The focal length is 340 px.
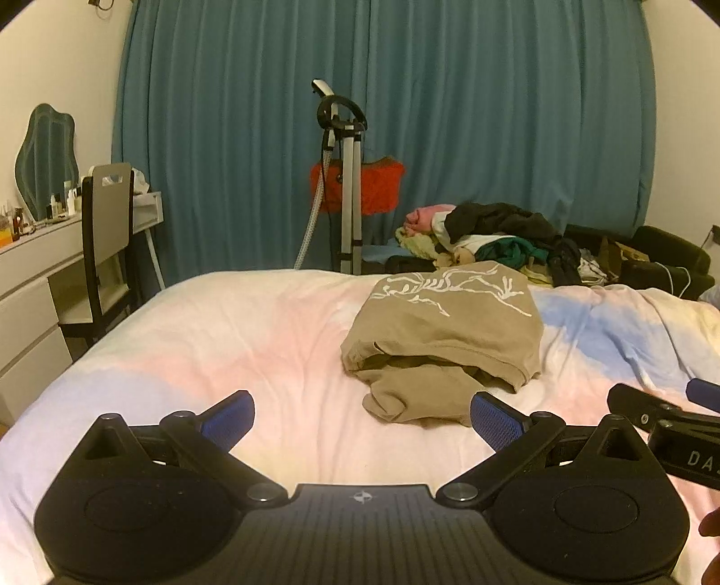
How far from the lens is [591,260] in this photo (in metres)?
1.262

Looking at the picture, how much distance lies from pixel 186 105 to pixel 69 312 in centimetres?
112.5

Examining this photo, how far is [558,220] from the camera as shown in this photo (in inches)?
56.55

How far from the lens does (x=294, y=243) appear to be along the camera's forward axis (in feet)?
5.364

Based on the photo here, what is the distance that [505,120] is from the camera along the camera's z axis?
127.6 centimetres

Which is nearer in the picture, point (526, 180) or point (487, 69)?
point (487, 69)

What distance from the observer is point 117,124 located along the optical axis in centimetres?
128.3

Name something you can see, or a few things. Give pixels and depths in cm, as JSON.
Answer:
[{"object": "tan T-shirt", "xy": [443, 333], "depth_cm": 36.1}, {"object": "pastel bedcover", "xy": [225, 342], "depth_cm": 43.4}]

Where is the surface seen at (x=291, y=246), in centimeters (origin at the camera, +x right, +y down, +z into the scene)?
(-31.5, -32.9, 164.2)

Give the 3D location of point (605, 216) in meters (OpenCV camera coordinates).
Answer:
(1.435, -0.546, 1.434)

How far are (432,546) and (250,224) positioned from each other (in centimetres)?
171.0

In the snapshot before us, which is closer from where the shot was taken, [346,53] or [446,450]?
[446,450]

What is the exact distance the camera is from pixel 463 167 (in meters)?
1.421

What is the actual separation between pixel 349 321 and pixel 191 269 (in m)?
1.550

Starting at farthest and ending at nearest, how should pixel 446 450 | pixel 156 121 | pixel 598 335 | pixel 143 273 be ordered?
1. pixel 143 273
2. pixel 156 121
3. pixel 598 335
4. pixel 446 450

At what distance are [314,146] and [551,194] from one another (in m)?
1.192

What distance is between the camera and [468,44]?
3.620ft

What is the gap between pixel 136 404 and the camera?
0.313 meters
